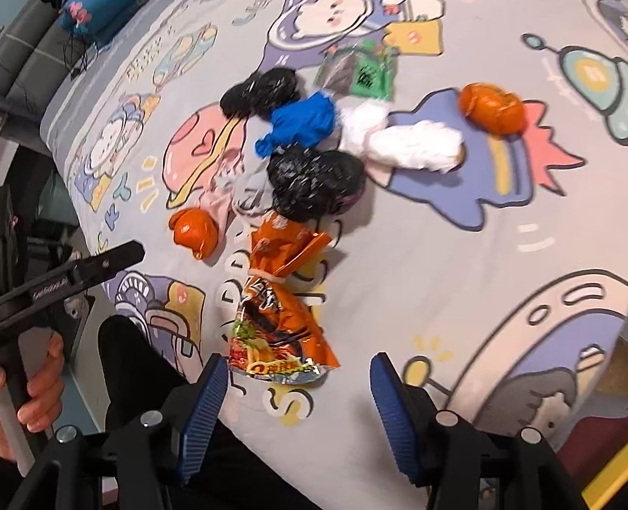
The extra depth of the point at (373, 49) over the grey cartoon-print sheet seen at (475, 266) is 5 cm.
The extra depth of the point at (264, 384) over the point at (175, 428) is 18 cm.
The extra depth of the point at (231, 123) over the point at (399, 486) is 16 cm.
